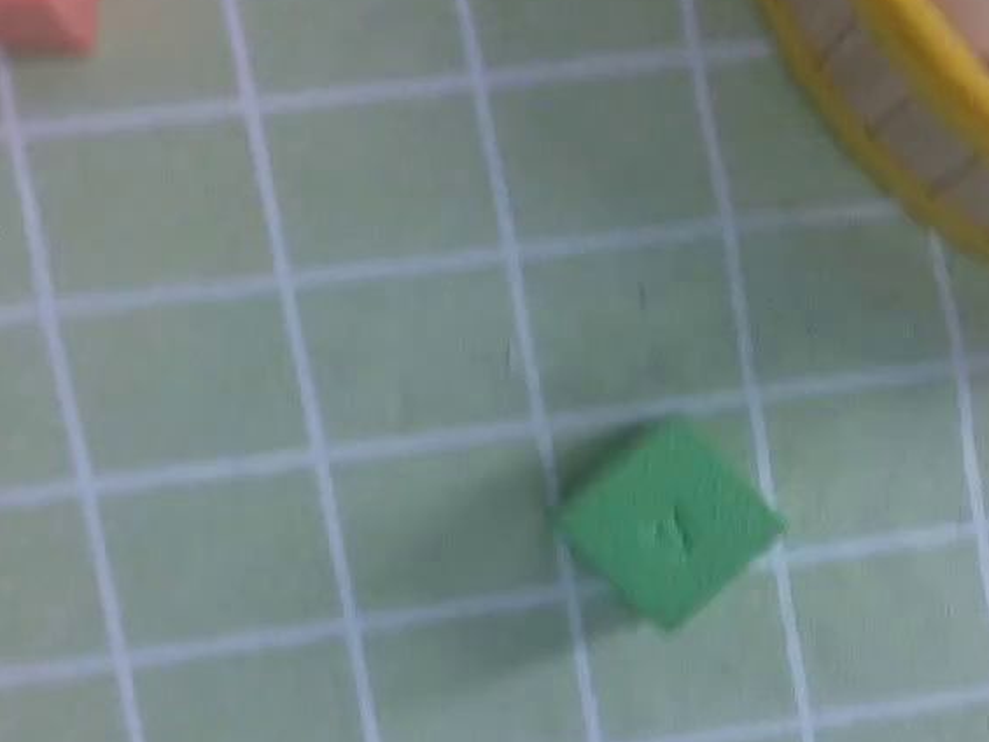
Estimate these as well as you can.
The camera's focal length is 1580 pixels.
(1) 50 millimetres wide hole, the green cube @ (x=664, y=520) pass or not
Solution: yes
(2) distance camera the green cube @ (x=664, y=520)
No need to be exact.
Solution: That's 31 centimetres.
